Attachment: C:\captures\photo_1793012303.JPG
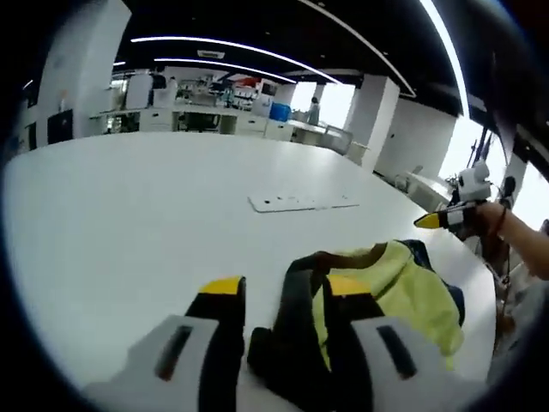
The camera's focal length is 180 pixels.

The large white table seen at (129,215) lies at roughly 20.6 cm from the camera.
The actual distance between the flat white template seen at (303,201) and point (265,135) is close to 205.9 cm.
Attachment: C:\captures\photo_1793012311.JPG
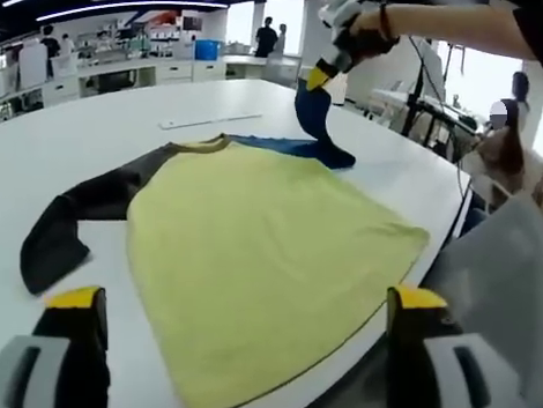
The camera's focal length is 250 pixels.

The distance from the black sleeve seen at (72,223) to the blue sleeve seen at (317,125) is 44.2 cm.
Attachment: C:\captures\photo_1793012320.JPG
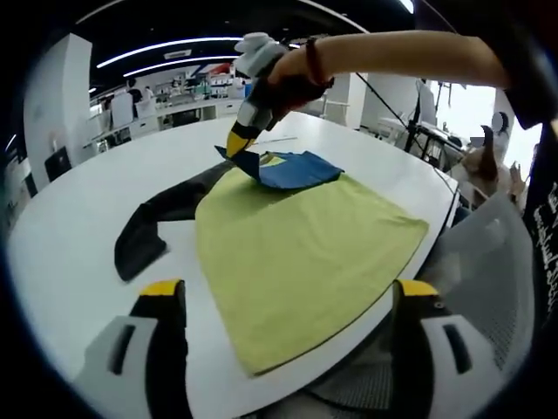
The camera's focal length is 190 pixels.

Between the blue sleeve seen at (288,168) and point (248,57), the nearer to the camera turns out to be point (248,57).
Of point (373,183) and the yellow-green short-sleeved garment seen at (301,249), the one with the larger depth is point (373,183).
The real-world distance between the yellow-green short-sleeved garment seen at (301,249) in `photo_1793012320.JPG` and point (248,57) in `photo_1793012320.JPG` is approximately 28.2 cm.
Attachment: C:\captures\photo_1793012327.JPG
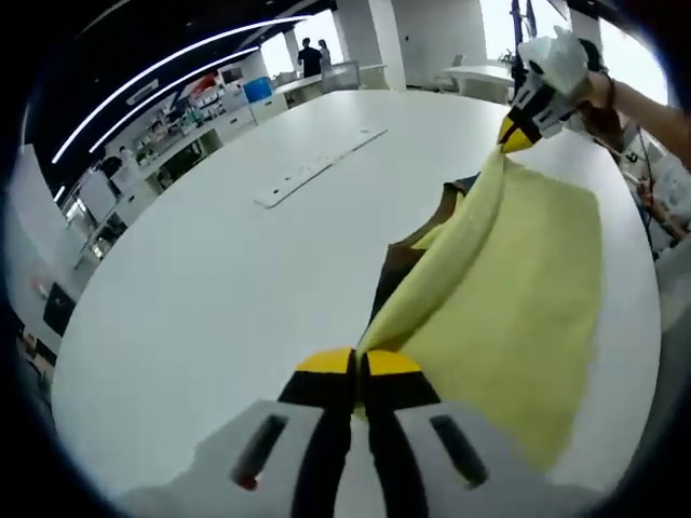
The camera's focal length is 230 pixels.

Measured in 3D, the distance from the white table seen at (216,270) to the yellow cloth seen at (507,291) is 31.3 cm.
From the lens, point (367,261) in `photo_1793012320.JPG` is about 23.1 cm away.
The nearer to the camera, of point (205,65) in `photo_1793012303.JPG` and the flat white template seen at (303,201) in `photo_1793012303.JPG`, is the flat white template seen at (303,201) in `photo_1793012303.JPG`.
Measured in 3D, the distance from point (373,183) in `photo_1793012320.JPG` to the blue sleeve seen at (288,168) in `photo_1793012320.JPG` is 21.6 cm.
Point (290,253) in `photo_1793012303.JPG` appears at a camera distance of 24.6 cm.
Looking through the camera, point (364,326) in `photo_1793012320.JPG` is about 15.6 cm away.
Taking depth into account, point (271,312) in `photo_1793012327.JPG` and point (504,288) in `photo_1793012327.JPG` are 20.5 cm apart.
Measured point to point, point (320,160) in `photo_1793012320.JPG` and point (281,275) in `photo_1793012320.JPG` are 34.5 cm apart.
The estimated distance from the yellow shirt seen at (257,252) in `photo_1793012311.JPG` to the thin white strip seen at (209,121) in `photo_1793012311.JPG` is 44.3 cm.
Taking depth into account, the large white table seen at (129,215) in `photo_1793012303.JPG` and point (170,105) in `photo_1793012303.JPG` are 206.0 cm apart.
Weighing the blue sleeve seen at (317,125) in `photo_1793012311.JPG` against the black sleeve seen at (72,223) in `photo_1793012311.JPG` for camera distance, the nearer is the black sleeve.
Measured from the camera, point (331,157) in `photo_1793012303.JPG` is 92.4 cm away.
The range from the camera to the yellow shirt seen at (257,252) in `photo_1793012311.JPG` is 26.9 cm.
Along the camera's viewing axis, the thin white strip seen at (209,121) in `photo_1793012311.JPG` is 59.3 cm out.
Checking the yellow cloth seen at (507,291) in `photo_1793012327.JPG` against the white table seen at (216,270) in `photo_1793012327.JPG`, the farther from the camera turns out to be the white table.
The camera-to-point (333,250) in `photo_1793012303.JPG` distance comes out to 27.4 cm.
